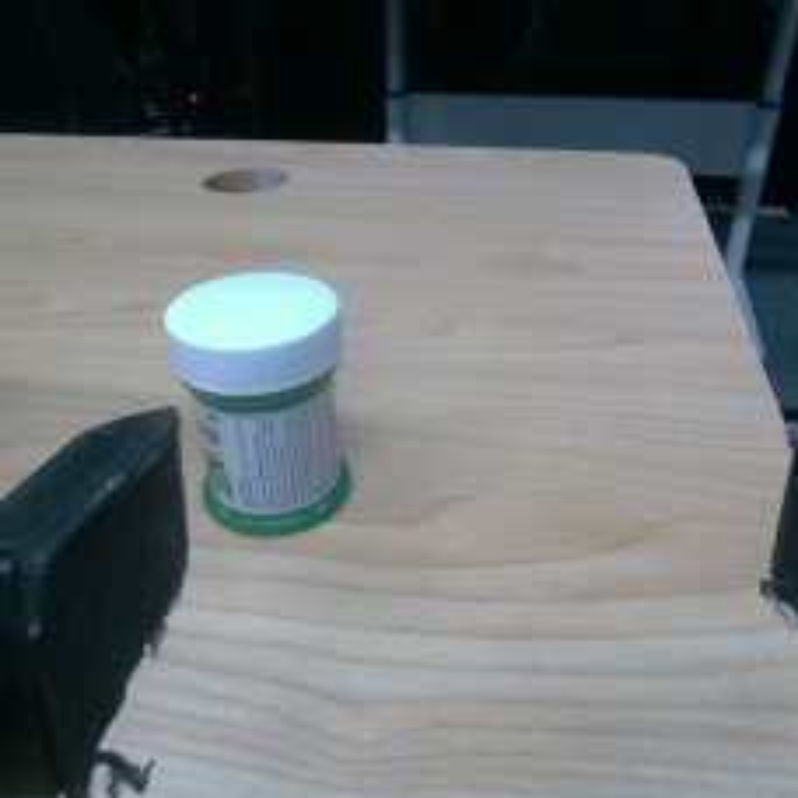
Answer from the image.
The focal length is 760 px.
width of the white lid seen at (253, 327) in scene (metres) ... 0.04
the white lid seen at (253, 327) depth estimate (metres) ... 0.17
